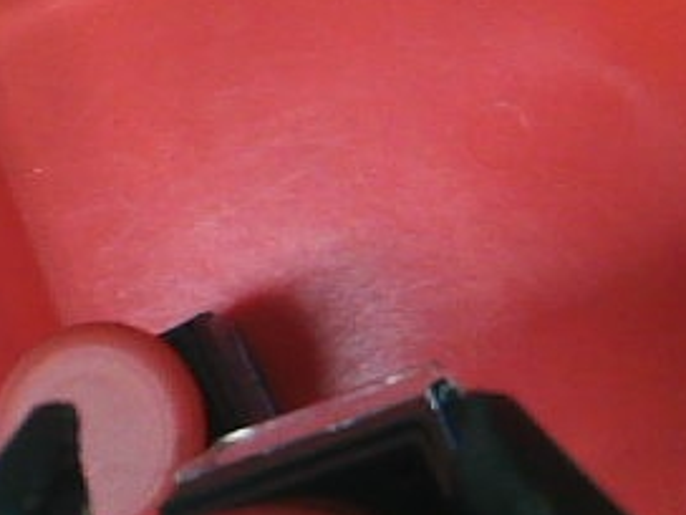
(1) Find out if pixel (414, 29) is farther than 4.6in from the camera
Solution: Yes
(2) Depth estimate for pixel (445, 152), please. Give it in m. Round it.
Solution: 0.28m from the camera.
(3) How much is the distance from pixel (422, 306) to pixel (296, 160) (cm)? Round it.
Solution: About 4cm apart.
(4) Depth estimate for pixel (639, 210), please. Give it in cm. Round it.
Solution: About 28cm.
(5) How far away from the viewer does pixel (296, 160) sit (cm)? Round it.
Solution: That's 29cm.
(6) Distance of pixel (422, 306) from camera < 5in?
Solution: No
